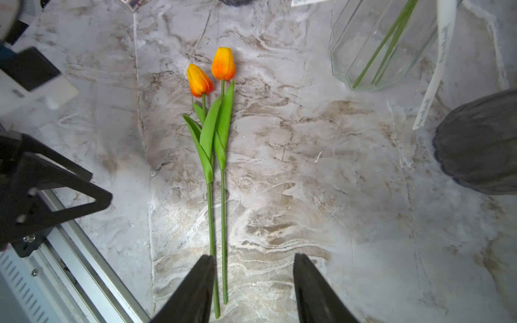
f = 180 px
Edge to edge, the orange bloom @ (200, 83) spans 3 cm.
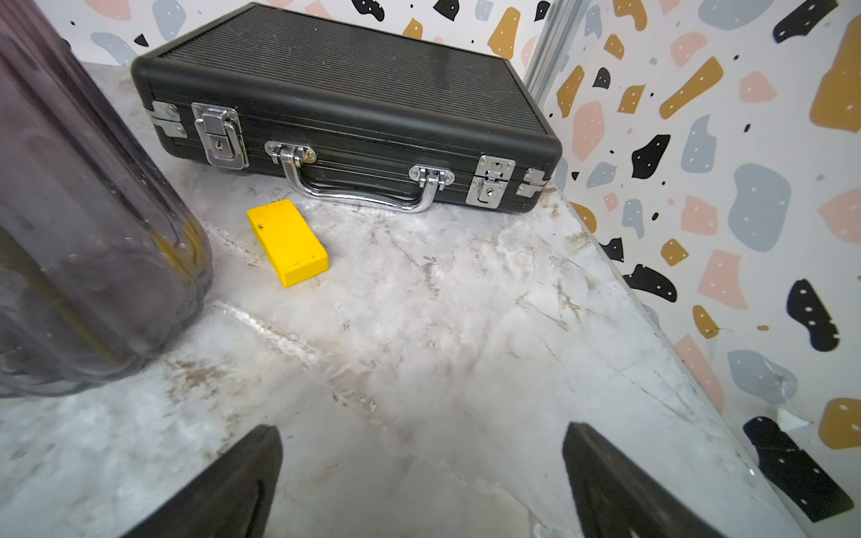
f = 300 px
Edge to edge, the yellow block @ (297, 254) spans 3 cm.
